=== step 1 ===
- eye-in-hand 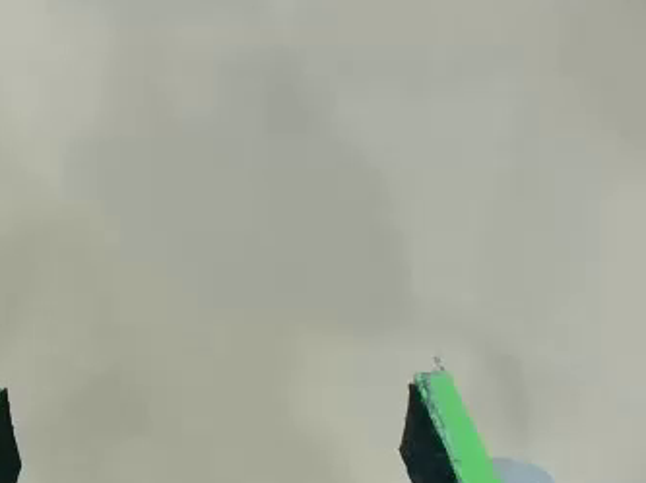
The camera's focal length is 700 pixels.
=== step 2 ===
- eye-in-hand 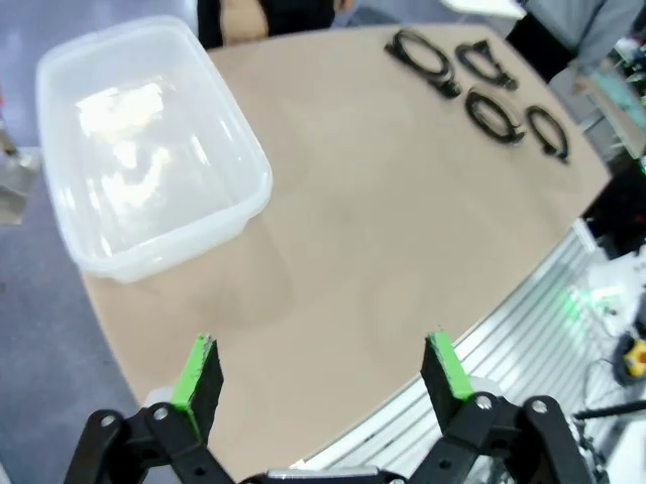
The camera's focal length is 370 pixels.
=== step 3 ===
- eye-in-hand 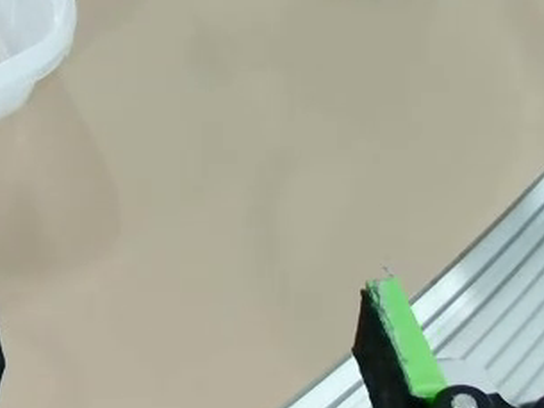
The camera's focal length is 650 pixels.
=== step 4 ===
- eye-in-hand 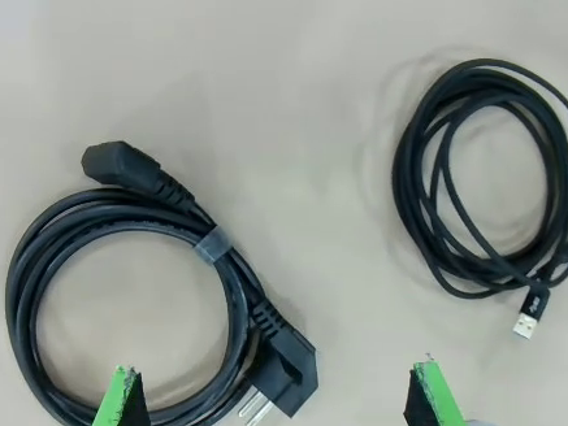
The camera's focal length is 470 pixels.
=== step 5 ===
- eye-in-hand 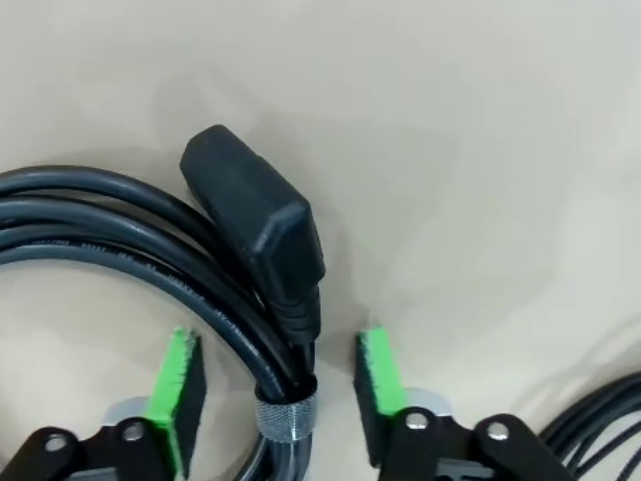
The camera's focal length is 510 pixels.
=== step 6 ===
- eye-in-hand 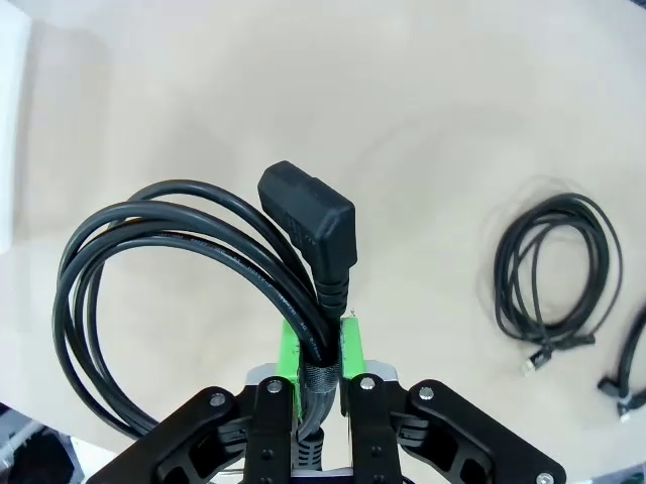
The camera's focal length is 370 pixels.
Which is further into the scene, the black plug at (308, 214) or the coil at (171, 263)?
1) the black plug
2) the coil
2
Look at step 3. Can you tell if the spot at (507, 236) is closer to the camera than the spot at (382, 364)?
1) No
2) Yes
1
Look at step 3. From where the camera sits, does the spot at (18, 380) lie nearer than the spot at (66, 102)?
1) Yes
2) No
1
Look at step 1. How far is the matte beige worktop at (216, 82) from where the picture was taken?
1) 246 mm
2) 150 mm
1
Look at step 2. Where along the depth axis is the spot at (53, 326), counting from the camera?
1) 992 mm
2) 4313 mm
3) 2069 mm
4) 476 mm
1
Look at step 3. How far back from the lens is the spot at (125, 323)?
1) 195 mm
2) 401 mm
2
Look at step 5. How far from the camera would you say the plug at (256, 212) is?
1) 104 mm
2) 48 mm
1
